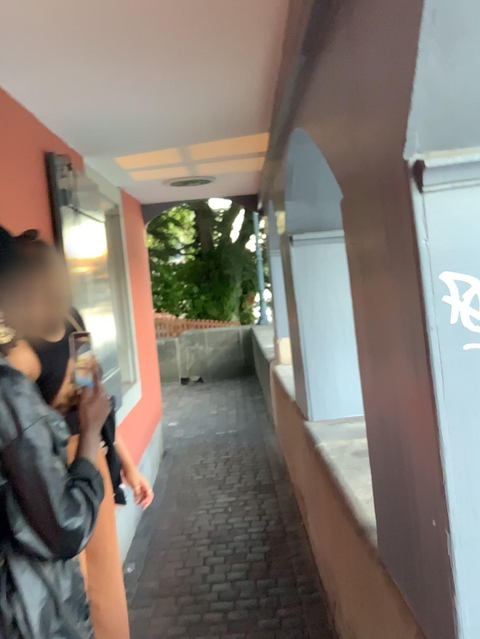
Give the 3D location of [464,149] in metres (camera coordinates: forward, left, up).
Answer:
(1.06, -0.37, 0.28)

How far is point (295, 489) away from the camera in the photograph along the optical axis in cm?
362

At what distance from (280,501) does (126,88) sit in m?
2.79

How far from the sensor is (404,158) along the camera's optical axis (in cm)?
107

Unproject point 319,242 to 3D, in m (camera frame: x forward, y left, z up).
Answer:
(3.18, -0.39, 0.38)

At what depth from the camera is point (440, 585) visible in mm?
1147

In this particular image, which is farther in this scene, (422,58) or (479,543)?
(479,543)

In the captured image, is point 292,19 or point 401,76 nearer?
point 401,76

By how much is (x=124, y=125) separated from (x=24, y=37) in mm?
1040

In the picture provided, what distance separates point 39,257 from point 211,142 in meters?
1.86

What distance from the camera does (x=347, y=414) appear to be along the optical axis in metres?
3.09

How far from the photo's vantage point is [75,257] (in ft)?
13.6

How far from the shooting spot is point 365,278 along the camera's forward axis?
54.0 inches

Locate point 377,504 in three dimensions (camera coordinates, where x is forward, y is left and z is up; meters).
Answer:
(1.61, -0.34, -0.45)

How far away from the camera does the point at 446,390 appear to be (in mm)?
1097

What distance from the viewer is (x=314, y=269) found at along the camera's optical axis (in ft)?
10.7

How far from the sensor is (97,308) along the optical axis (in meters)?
4.33

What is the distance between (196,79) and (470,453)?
1.68 meters

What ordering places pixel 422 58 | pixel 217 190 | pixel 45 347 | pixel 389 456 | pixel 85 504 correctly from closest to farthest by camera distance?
pixel 422 58
pixel 85 504
pixel 389 456
pixel 45 347
pixel 217 190

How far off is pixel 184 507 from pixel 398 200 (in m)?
3.45

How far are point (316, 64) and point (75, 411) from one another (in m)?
0.99

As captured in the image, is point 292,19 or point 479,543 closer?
point 479,543

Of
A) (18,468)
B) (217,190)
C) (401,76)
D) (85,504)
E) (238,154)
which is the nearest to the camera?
(401,76)
